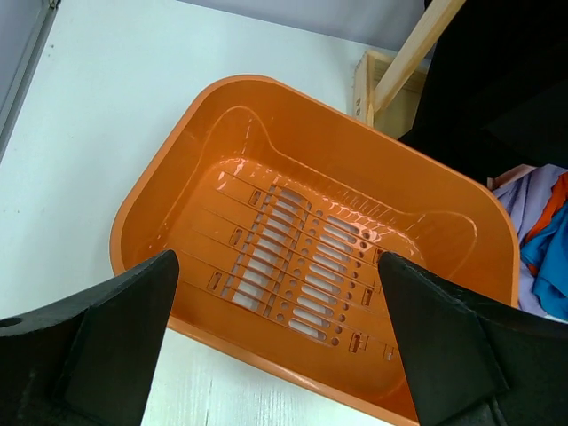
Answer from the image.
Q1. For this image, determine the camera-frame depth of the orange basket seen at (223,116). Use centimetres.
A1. 40.1

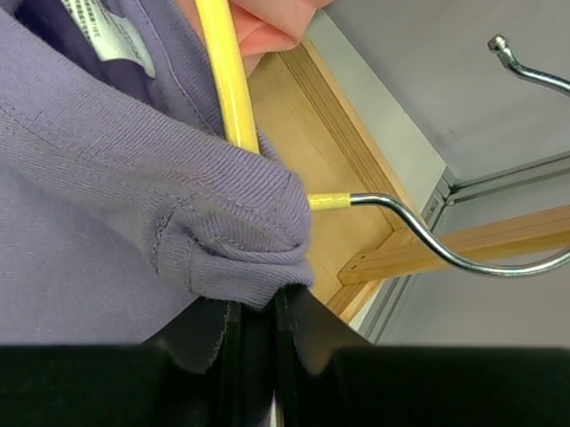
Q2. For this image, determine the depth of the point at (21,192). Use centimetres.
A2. 13.7

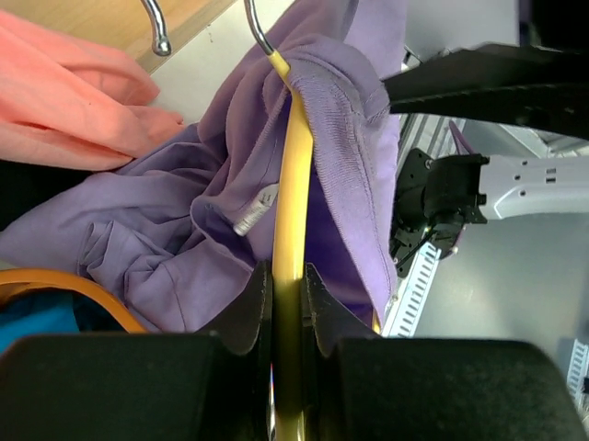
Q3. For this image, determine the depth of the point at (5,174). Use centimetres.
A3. 29.8

